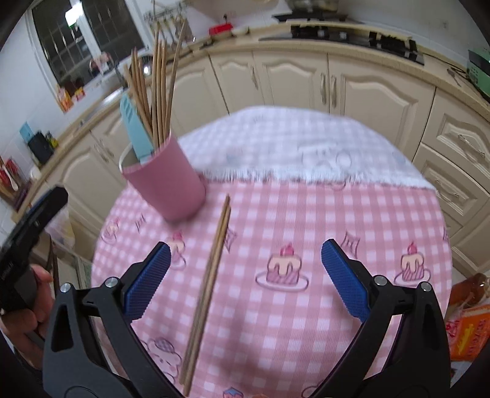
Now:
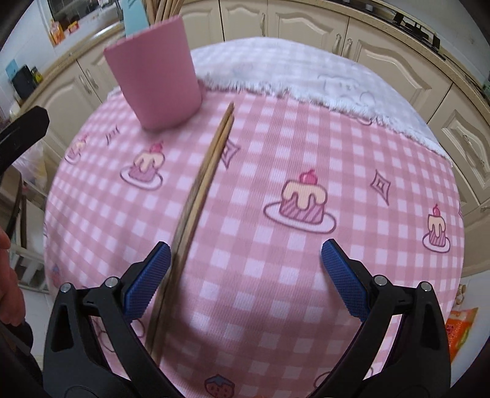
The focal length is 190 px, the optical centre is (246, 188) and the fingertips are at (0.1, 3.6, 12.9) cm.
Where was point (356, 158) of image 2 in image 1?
[328, 225]
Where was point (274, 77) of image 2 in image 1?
[260, 159]
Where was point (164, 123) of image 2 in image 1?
[180, 217]
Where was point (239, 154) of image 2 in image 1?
[236, 239]
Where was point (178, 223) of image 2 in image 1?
[199, 291]
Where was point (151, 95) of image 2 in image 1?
[166, 201]
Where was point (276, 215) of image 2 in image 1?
[264, 282]
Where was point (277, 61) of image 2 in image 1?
[262, 138]
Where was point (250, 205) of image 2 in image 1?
[246, 276]
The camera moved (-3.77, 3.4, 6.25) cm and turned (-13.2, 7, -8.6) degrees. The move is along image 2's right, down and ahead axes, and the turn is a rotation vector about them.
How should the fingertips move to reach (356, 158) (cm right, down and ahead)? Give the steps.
Same point in image 1: (328, 225)
Lens distortion: too large to triangulate
Estimated depth ≈ 15.3 cm
Right of the camera ≈ 10.2 cm
Down from the camera ≈ -2.8 cm
From the fingertips = (right, down, depth) - fingertips = (10.2, -2.8, 15.3) - (0.1, 3.6, 12.9) = (10.1, -6.4, 2.4) cm
Would closing now pinch that exact spot? no
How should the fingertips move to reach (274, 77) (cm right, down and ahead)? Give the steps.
Same point in image 1: (260, 159)
Lens distortion: too large to triangulate
Estimated depth ≈ 20.9 cm
Right of the camera ≈ 3.5 cm
Down from the camera ≈ -14.1 cm
From the fingertips = (right, down, depth) - fingertips = (3.5, -14.1, 20.9) - (0.1, 3.6, 12.9) = (3.4, -17.7, 8.0) cm
Would closing now pinch that exact spot? no
